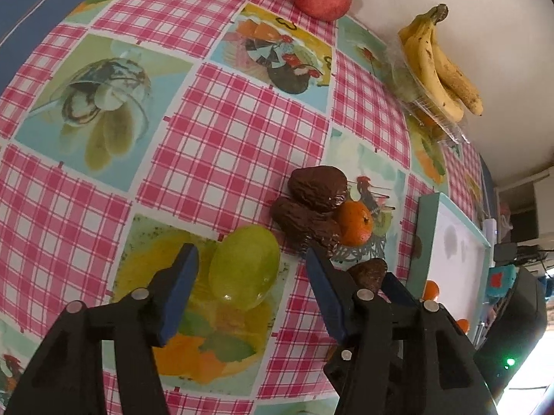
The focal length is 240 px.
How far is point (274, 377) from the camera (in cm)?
13.9
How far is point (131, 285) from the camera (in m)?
0.125
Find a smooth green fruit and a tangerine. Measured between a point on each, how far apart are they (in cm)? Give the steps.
Smooth green fruit: at (245, 264), depth ~ 12.0 cm
Tangerine: at (353, 217), depth ~ 16.1 cm
Offset in the image plane ~ 8.1 cm
Depth offset = 16.1 - 12.0 = 4.1 cm
Total distance = sqrt(offset in the image plane**2 + depth offset**2) = sqrt(8.1**2 + 4.1**2) = 9.1 cm
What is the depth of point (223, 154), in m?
0.165
